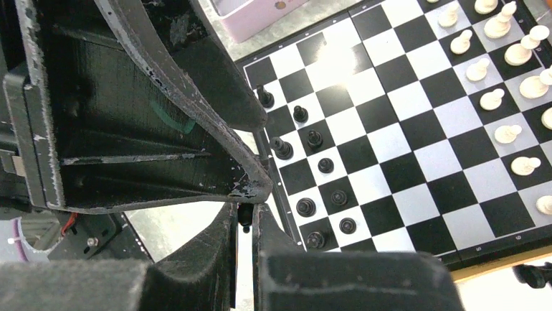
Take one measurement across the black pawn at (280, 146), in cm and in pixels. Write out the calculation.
True size: about 2.8 cm
Edge pixels: (272, 138), (290, 157)
Size in pixels = sqrt((290 - 272)^2 + (157 - 138)^2) = 26 px
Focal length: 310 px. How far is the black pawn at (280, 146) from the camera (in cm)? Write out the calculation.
Depth = focal length * true size / size in pixels = 310 * 2.8 / 26 = 33.4 cm
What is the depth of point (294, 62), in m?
0.34
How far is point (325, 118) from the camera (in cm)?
32.3
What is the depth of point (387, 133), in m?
0.30
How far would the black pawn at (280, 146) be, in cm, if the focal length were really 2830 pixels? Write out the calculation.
Depth = focal length * true size / size in pixels = 2830 * 2.8 / 26 = 304.8 cm
